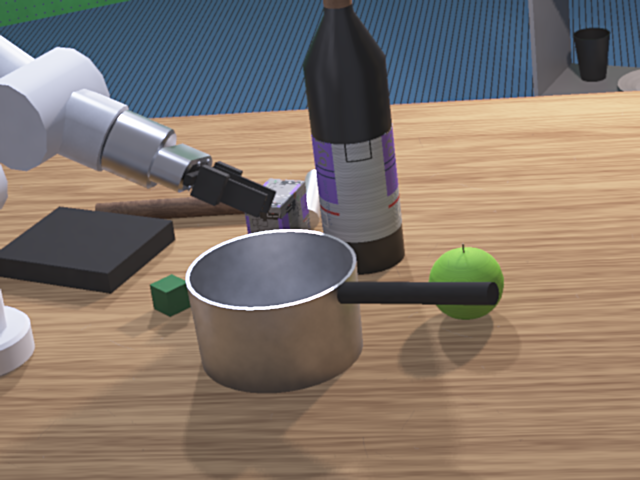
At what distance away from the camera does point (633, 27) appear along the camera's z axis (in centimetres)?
466.8

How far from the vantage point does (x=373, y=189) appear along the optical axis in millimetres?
1846

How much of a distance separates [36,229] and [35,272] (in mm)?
90

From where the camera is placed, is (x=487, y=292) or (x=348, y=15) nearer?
(x=487, y=292)

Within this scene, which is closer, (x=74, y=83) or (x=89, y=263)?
(x=74, y=83)

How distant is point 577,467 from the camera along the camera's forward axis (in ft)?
4.961

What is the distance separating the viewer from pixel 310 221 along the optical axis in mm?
2000

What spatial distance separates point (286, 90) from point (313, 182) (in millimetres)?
2495

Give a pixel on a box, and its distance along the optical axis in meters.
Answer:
[85,249], 1.961 meters

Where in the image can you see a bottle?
(354,139)

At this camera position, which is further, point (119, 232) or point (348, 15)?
point (119, 232)

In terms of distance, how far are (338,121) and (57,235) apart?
1.297 ft

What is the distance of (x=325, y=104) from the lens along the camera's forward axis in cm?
180.7

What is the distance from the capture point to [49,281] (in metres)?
1.947

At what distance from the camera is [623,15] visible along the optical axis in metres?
4.762

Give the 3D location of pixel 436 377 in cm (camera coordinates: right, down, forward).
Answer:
(11.3, 13.3, 167.5)

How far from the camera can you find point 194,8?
524.0 cm

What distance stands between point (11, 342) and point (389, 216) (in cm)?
42.4

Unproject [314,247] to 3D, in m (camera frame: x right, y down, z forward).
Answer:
(-0.006, 0.008, 1.782)
